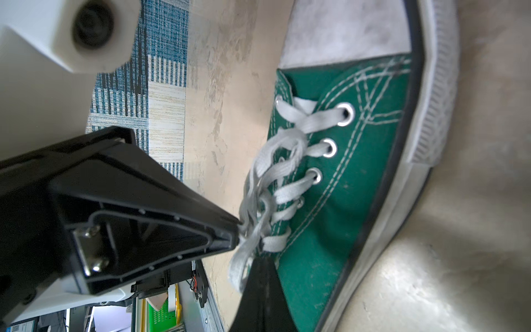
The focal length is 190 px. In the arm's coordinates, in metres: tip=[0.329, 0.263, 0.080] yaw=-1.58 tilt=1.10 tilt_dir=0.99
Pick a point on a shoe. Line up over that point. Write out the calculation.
Shoe: pixel (349, 155)
Where the gripper would land: (305, 255)
Gap right in the picture ≈ 0.031 m
Gap up in the picture ≈ 0.053 m
Picture right, in the arm's axes = (cos(yaw), sin(yaw)) = (cos(-1.58), sin(-1.58)) = (-0.009, -1.000)
Picture up, in the arm's axes = (-sin(yaw), cos(yaw)) = (1.000, -0.009)
Move = gap right * picture right + gap up * picture up = 0.031 * (-0.009, -1.000) + 0.053 * (1.000, -0.009) = (0.053, -0.031) m
New position = tip + move = (0.329, 0.263) + (0.053, -0.031) = (0.382, 0.232) m
Distance to move = sqrt(0.053^2 + (-0.031)^2) = 0.061 m
Already lined up (within 0.02 m)? 0.061 >= 0.02, so no
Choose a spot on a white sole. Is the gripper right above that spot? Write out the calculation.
White sole: pixel (430, 122)
Where the gripper would land: (305, 255)
Gap right in the picture ≈ 0.056 m
Gap up in the picture ≈ 0.064 m
Picture right, in the arm's axes = (cos(yaw), sin(yaw)) = (cos(-1.58), sin(-1.58)) = (-0.009, -1.000)
Picture up, in the arm's axes = (-sin(yaw), cos(yaw)) = (1.000, -0.009)
Move = gap right * picture right + gap up * picture up = 0.056 * (-0.009, -1.000) + 0.064 * (1.000, -0.009) = (0.063, -0.057) m
New position = tip + move = (0.329, 0.263) + (0.063, -0.057) = (0.392, 0.206) m
Distance to move = sqrt(0.063^2 + (-0.057)^2) = 0.085 m
Lined up (within 0.02 m)? 0.085 >= 0.02, so no
